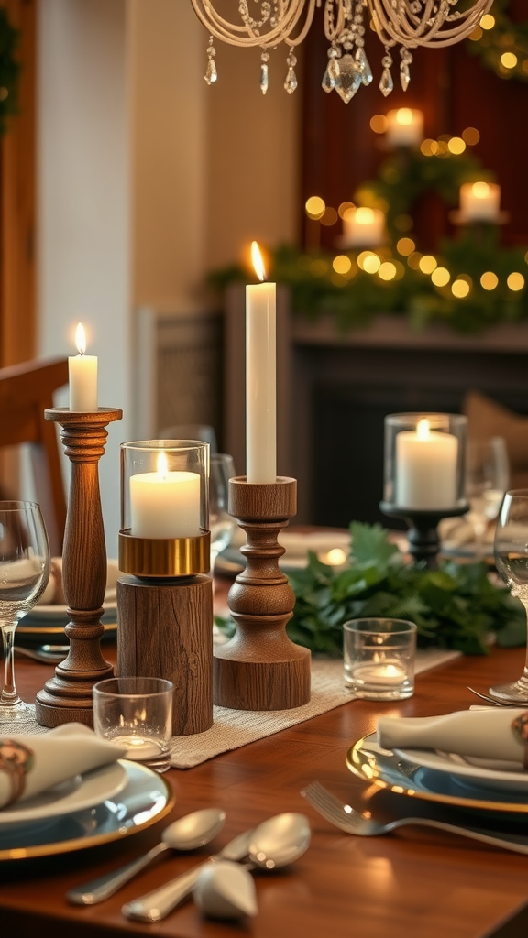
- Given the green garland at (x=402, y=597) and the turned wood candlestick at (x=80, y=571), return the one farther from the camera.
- the green garland
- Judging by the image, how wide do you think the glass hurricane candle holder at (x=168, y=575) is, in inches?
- 3.0 inches
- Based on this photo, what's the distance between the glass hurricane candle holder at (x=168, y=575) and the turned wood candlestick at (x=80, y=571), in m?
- 0.088 meters
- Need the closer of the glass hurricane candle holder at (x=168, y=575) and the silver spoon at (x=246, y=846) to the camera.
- the silver spoon
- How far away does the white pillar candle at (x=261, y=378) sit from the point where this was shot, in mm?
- 1862 millimeters
